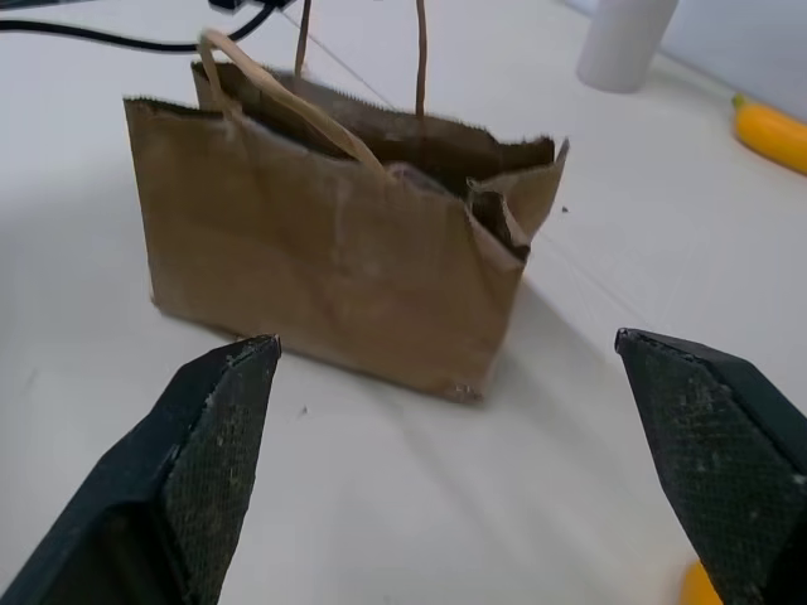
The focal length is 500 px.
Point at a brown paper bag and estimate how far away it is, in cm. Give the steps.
Pixel: (368, 238)
Endpoints: (132, 154), (519, 276)
Span in pixels = √((519 − 132)² + (276 − 154)²) = 406 px
Real span ≈ 18.4 cm
Depth = focal length × real span ÷ span in pixels = 500 × 18.4 ÷ 406 = 22.7 cm
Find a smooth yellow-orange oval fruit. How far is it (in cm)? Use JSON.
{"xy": [774, 135], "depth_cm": 49.9}
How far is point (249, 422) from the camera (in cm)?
8.3
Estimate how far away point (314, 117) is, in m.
0.194
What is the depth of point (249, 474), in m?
0.082
